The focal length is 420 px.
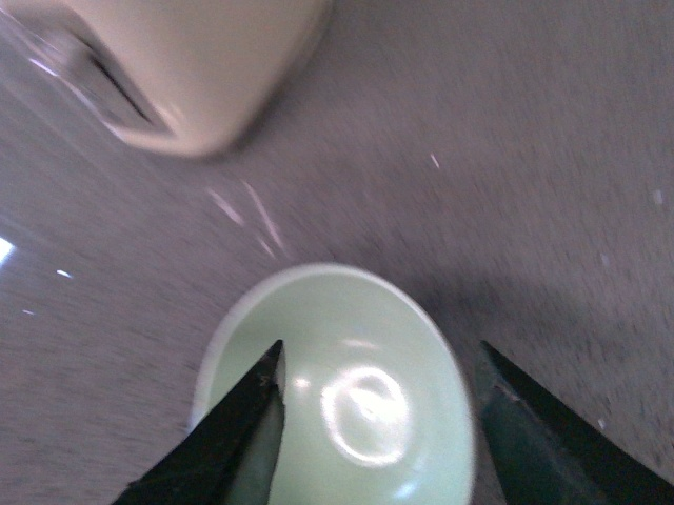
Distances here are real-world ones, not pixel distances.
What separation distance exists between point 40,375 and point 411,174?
1.041 ft

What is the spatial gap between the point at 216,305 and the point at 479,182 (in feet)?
0.68

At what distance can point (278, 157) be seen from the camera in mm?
361

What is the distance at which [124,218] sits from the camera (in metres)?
0.37

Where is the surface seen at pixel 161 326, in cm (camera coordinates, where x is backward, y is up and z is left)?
(-30.3, -5.0, 12.8)

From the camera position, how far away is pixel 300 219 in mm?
322

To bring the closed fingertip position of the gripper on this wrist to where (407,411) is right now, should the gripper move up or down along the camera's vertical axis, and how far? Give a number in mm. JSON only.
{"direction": "down", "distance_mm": 63}

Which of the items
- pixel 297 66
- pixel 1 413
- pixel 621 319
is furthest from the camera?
pixel 297 66

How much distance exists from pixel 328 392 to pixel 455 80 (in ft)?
0.90

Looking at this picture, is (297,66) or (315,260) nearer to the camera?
(315,260)

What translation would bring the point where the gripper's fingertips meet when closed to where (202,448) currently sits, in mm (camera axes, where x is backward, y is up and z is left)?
(32, -9, 30)

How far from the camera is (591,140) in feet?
0.95

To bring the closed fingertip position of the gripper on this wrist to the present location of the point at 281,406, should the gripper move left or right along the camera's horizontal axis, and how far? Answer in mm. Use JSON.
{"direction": "left", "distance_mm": 18}

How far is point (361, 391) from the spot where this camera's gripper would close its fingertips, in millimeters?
151

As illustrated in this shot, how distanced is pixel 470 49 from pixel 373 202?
0.18 m

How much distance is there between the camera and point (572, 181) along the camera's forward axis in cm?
27.9

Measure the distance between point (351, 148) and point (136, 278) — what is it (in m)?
0.20

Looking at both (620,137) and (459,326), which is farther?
(620,137)

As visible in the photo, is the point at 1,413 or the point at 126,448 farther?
the point at 1,413

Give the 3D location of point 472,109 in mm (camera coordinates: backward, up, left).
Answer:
(-333, 118, -107)

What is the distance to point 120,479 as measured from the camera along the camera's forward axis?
0.26 meters

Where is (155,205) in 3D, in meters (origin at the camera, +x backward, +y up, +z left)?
(-0.367, 0.046, 0.160)

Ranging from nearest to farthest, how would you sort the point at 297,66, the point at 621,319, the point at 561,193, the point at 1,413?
the point at 621,319 → the point at 561,193 → the point at 1,413 → the point at 297,66

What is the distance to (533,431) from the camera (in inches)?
2.83

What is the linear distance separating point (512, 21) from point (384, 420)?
0.36m

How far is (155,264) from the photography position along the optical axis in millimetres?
335

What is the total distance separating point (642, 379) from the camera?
212 mm
